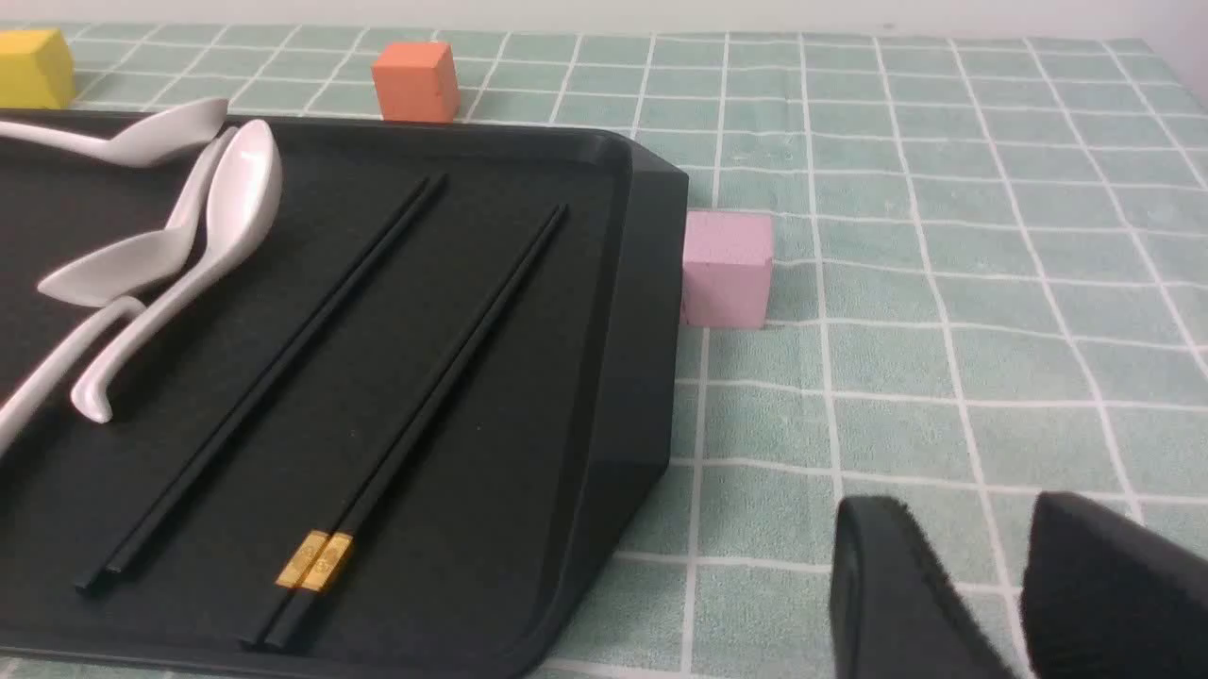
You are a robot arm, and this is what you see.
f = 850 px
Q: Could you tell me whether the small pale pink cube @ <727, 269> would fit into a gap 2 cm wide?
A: no
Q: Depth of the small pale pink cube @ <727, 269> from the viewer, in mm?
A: Approximately 324 mm.
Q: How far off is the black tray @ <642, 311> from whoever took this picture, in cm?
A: 30.6 cm.
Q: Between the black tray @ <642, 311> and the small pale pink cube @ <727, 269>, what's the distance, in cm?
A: Around 4.1 cm.
